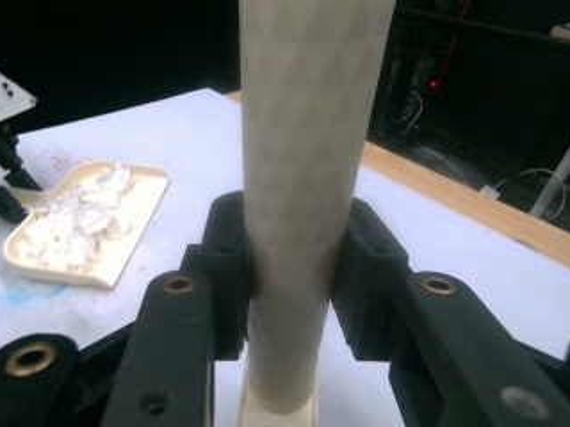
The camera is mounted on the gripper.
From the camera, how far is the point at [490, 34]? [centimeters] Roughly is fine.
Approximately 101 cm.
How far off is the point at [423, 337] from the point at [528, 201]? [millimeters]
Roughly 1825 mm.
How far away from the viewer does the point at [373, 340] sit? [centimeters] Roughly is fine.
Maybe 8 cm.
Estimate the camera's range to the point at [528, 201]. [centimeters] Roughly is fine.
That's 162 cm.
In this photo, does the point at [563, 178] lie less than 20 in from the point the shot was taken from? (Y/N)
N
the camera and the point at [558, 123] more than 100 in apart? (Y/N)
N
